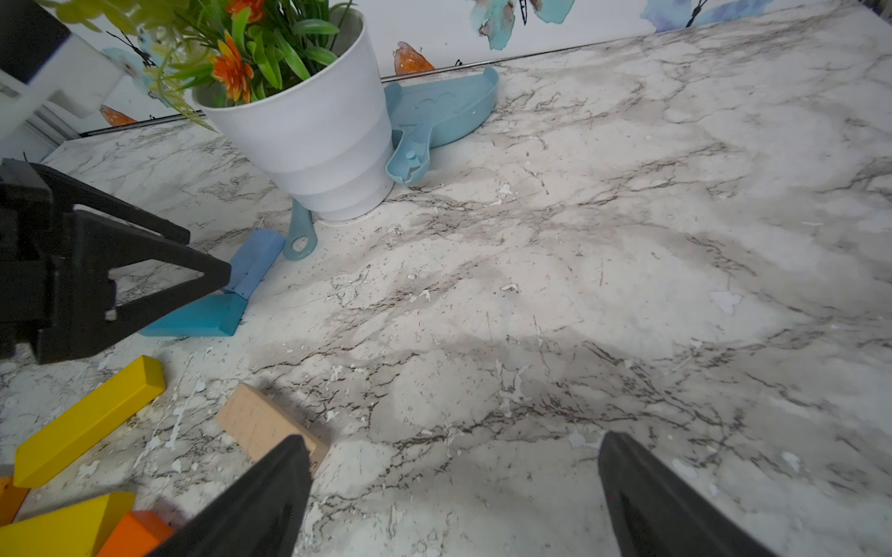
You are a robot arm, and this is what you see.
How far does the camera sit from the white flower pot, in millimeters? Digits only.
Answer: 212
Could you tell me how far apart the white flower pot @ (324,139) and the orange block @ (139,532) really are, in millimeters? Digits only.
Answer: 238
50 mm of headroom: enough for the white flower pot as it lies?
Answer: No.
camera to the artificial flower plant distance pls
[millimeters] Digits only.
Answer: 183
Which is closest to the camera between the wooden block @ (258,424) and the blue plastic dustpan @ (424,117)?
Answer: wooden block
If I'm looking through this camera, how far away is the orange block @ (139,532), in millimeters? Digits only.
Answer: 172
